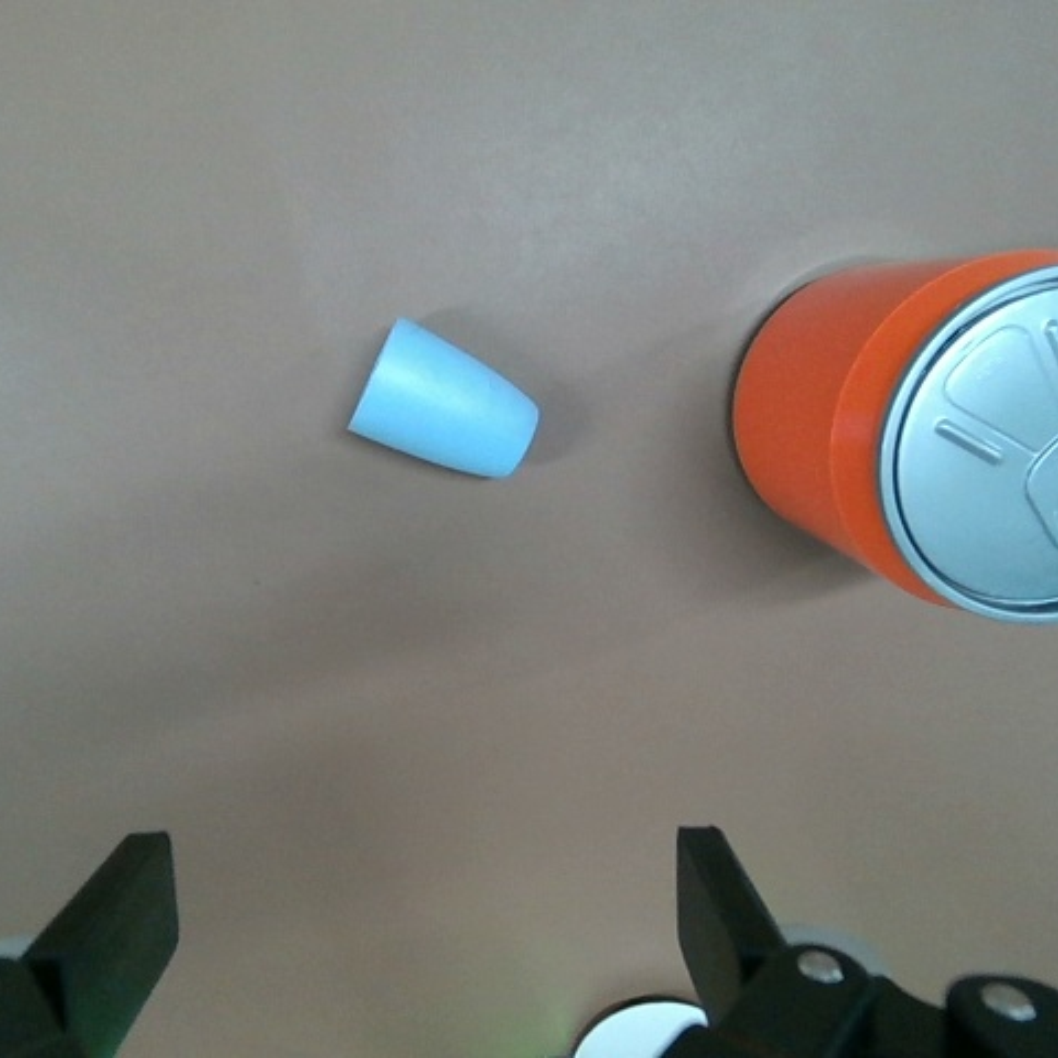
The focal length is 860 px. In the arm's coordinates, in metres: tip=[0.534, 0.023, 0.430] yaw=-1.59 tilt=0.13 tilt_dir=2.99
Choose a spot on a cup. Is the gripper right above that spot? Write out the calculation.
Cup: pixel (439, 402)
Spot straight below the gripper: (471, 471)
Error right in the picture ≈ -0.017 m
Error up in the picture ≈ 0.049 m
Picture right, in the arm's axes = (cos(yaw), sin(yaw)) = (cos(-1.59), sin(-1.59)) = (-0.019, -1.000)
Picture up, in the arm's axes = (-sin(yaw), cos(yaw)) = (1.000, -0.019)
Move = error right × picture right + error up × picture up = -0.017 × (-0.019, -1.000) + 0.049 × (1.000, -0.019) = (0.049, 0.016) m
Goal = tip + move = (0.534, 0.023) + (0.049, 0.016) = (0.583, 0.039) m
Length of the move = √(0.049² + 0.016²) = 0.052 m
Lined up (within 0.02 m)? 0.052 ≥ 0.02, so no
